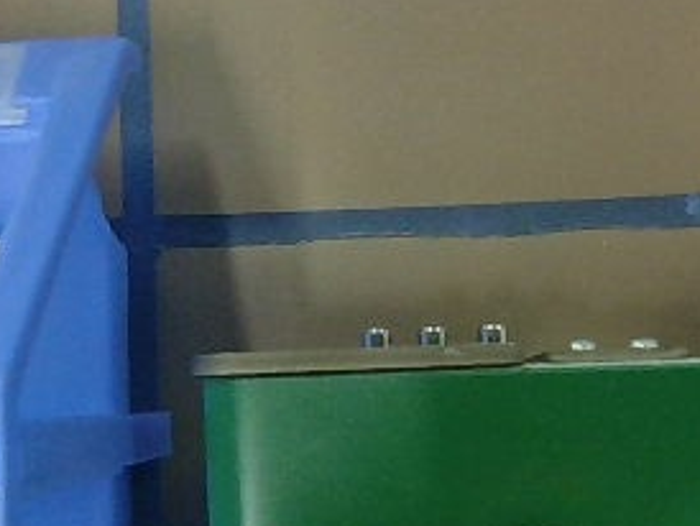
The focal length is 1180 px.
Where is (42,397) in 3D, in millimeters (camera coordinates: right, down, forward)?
(-65, 28, 249)

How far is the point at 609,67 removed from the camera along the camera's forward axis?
0.357 metres

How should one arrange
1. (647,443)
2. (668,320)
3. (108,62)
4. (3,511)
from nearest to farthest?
(3,511) < (647,443) < (108,62) < (668,320)

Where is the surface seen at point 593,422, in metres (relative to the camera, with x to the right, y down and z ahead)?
(0.057, 0.038, 0.277)

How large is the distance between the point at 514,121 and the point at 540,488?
0.125 m

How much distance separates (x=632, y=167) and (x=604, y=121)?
0.016m

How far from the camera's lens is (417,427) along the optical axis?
0.920 ft

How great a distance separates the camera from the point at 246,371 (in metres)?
0.284

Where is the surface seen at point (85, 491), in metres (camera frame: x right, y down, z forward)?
(-0.065, 0.056, 0.288)

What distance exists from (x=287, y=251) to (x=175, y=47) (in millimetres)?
72

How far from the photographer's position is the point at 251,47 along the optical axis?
36.6 centimetres

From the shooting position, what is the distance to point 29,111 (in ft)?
0.988

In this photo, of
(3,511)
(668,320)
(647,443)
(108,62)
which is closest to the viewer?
(3,511)

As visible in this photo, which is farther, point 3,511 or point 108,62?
point 108,62

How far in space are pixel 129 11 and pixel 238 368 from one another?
0.460 feet

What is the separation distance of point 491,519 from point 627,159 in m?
0.128

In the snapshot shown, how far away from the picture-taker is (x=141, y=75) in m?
0.368

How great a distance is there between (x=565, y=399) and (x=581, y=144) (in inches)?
4.09

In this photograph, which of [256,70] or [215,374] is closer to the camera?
[215,374]

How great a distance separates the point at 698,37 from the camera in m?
0.355

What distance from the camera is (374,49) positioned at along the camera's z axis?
0.363 m

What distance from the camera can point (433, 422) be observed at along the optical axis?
280 millimetres

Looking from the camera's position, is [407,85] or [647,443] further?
[407,85]
